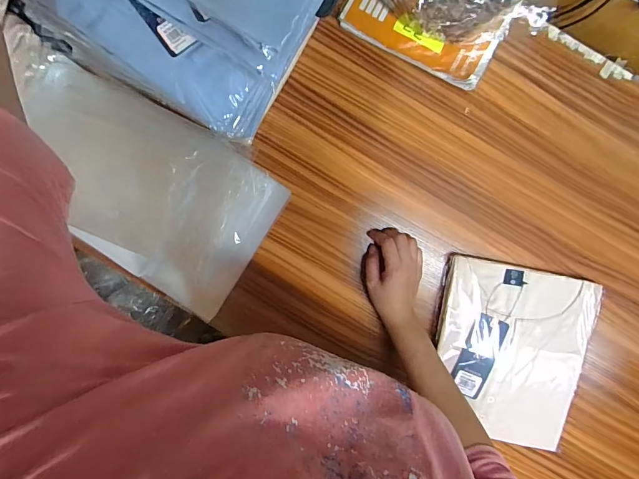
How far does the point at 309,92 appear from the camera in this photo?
1.680ft

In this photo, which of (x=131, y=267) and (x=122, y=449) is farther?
(x=131, y=267)

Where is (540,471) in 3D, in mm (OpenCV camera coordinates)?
(344, 362, 563)

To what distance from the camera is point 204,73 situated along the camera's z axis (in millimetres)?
380

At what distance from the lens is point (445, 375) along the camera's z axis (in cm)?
46.5

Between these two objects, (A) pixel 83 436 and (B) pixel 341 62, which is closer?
(A) pixel 83 436

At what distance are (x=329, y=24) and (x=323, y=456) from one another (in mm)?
504

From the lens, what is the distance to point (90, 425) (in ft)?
0.58

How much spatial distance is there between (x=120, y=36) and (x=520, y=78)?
1.636ft

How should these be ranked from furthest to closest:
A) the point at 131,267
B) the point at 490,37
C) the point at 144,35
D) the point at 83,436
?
1. the point at 131,267
2. the point at 490,37
3. the point at 144,35
4. the point at 83,436

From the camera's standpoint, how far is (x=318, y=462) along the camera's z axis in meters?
0.25

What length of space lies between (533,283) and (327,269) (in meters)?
0.29

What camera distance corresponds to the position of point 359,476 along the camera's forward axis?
24.5 centimetres

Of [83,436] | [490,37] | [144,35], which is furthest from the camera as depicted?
[490,37]

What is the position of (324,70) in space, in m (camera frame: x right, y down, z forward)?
(0.007, -0.236, 0.507)

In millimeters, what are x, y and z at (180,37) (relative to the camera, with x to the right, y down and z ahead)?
(-142, -206, 368)

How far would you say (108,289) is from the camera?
0.59 metres

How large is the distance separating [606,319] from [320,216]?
1.481 feet

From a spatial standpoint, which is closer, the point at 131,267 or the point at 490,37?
the point at 490,37

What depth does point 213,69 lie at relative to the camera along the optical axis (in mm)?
379

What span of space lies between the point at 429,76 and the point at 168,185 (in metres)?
0.39

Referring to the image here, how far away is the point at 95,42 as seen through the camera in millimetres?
378

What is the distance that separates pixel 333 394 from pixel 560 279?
0.40 meters
